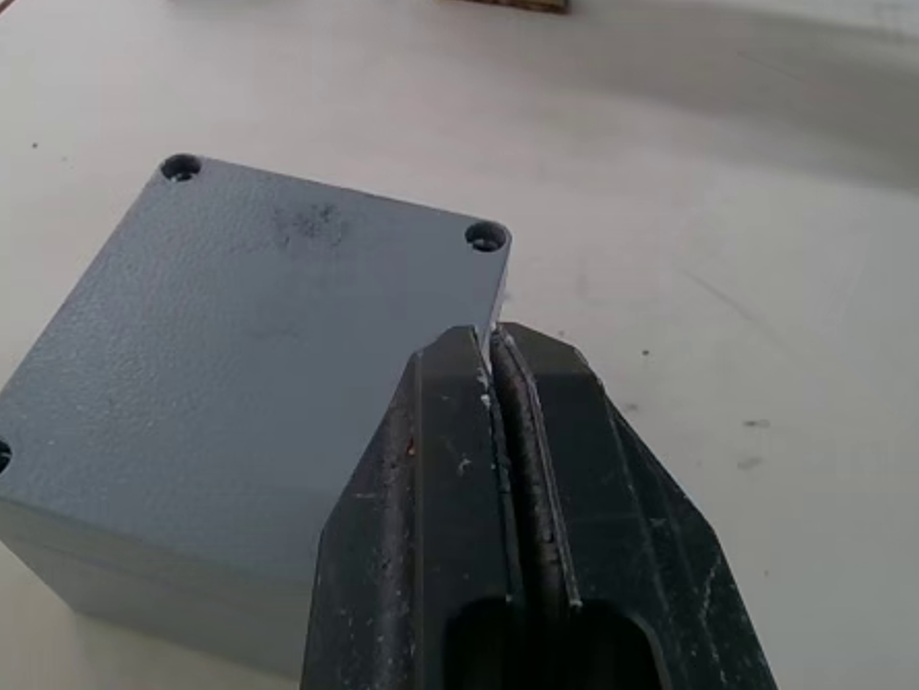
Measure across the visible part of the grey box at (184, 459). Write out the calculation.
Real size: about 9.1 cm
Edges: (97, 616), (336, 188)
Size in the image = sqrt((336 - 97)^2 + (616 - 188)^2) = 490 px
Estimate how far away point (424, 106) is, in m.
0.260
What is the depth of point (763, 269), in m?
0.222
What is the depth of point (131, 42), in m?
0.276
